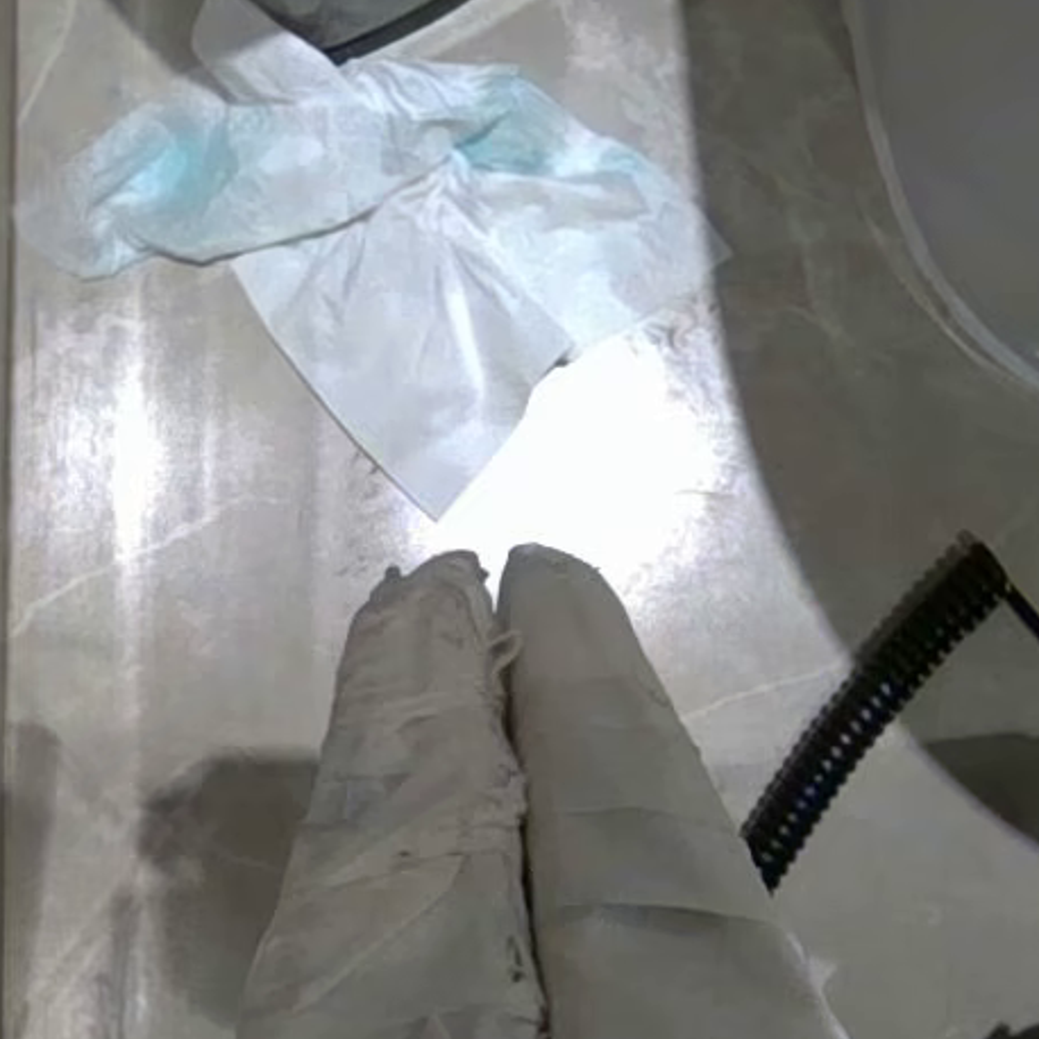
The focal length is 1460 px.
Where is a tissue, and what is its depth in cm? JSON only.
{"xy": [452, 239], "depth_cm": 59.1}
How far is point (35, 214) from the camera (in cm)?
60.3
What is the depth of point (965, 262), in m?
0.570
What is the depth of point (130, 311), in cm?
60.3
